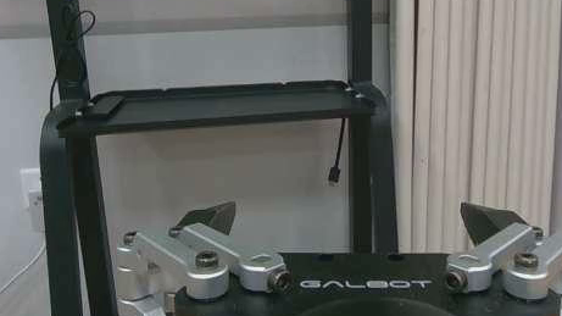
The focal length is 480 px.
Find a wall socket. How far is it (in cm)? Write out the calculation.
Pixel: (29, 175)
Edges: (30, 169), (35, 231)
Span in pixels = √((35 − 30)² + (231 − 169)²) = 62 px
Real span ≈ 12.8 cm
Distance from the camera = focal length × real span / span in pixels = 480 × 12.8 / 62 = 99.1 cm
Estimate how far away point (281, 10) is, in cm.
100.4
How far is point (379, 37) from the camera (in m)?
1.050
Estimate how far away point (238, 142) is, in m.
1.042
